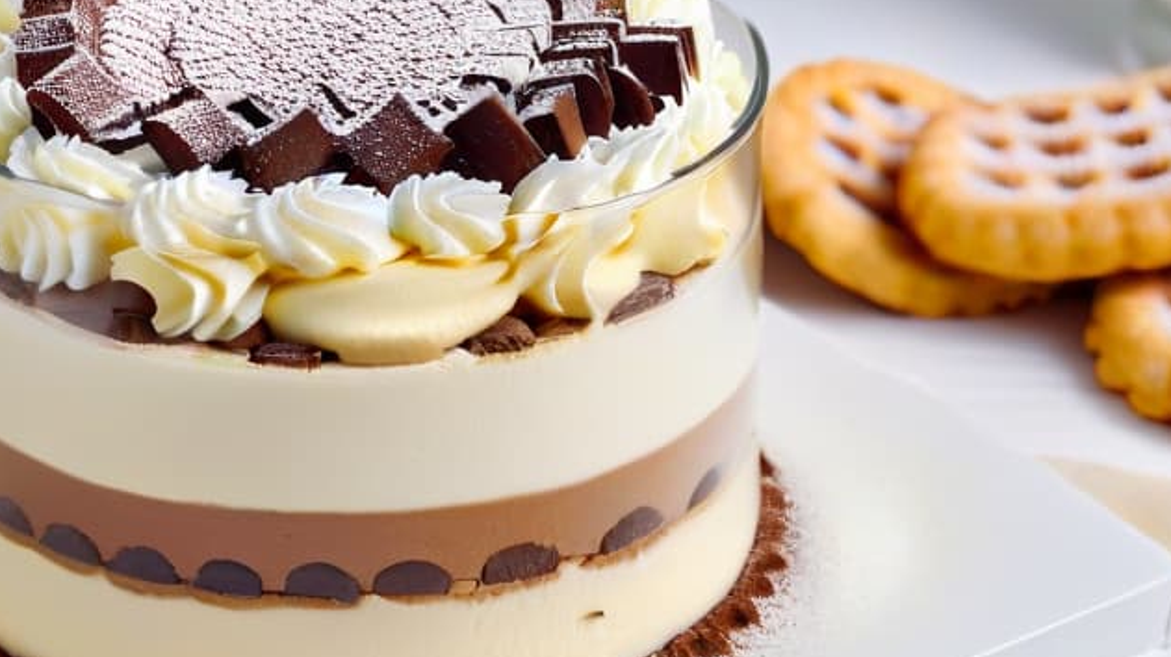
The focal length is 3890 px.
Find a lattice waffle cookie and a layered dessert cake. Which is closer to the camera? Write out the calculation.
Lattice waffle cookie: at (858, 186), depth ≈ 83.0 cm
Layered dessert cake: at (344, 325), depth ≈ 62.0 cm
Comparison: 62.0 < 83.0
Closer to the camera: layered dessert cake
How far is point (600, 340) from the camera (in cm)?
63.5
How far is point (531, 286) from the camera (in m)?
0.627
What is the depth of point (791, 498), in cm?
71.7
